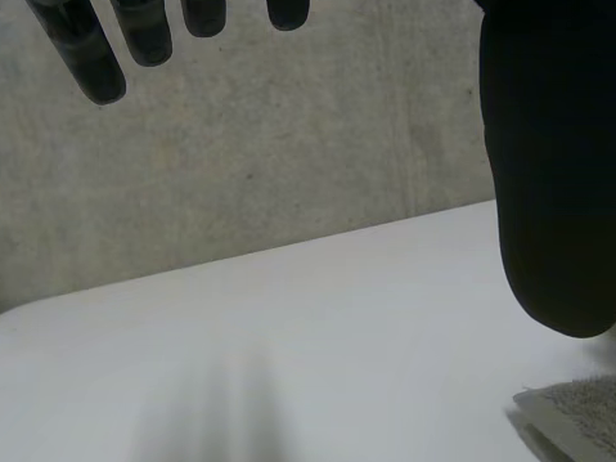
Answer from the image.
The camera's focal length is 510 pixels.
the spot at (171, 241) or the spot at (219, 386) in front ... the spot at (219, 386)
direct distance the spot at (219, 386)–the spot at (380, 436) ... 13 centimeters
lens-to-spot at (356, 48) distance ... 63 centimeters
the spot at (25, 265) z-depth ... 64 centimeters
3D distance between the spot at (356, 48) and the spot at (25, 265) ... 50 centimeters
